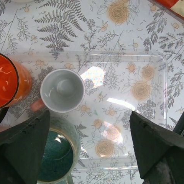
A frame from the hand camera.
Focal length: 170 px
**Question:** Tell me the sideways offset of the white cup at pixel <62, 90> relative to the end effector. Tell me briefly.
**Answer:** Roughly 5.6 cm to the left for the white cup at pixel <62, 90>.

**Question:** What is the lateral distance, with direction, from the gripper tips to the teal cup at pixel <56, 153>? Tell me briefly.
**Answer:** 7.0 cm to the left.

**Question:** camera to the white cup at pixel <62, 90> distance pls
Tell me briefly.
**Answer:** Roughly 33.7 cm.

